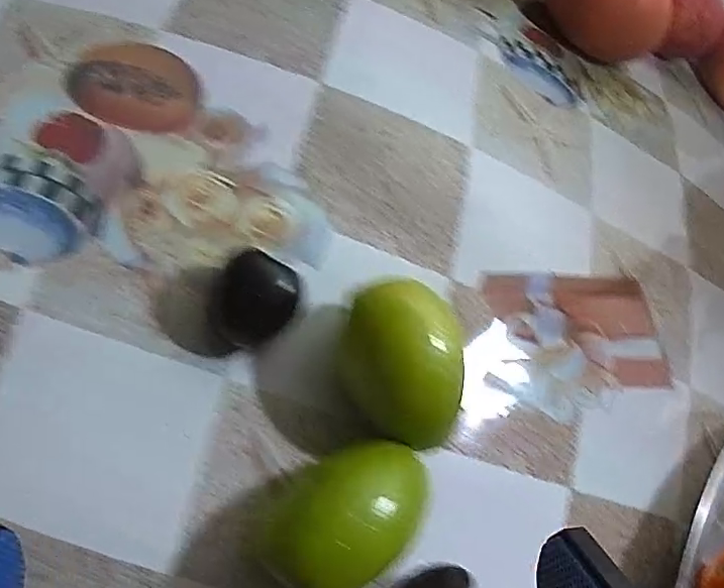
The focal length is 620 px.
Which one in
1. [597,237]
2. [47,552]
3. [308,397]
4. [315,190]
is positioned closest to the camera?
[47,552]

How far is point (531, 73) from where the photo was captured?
294 millimetres

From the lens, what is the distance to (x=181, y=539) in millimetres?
163

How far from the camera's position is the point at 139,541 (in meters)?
0.16

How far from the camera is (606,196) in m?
0.28

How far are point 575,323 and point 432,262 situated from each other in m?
0.07

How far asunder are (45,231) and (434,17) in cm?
20.6

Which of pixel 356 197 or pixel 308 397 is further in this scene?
pixel 356 197

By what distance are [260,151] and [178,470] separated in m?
0.12

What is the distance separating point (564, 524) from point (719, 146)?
28.3cm

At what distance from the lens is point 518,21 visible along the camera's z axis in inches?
12.27

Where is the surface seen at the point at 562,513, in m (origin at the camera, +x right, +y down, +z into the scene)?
(0.077, 0.080, 0.214)

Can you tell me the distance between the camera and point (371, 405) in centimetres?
18.0

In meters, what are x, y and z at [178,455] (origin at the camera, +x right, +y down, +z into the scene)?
(-0.054, 0.047, 0.172)

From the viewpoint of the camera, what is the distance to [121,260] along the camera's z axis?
187mm

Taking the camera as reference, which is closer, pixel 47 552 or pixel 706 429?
pixel 47 552

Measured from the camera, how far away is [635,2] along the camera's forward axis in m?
0.28

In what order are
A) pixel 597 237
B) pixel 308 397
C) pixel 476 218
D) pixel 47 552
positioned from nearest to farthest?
pixel 47 552, pixel 308 397, pixel 476 218, pixel 597 237

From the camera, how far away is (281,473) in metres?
0.18

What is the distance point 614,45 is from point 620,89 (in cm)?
3.0

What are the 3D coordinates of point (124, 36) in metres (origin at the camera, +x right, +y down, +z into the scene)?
(-0.089, -0.103, 0.216)

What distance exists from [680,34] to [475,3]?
14.9 centimetres

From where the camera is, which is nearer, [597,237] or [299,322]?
[299,322]
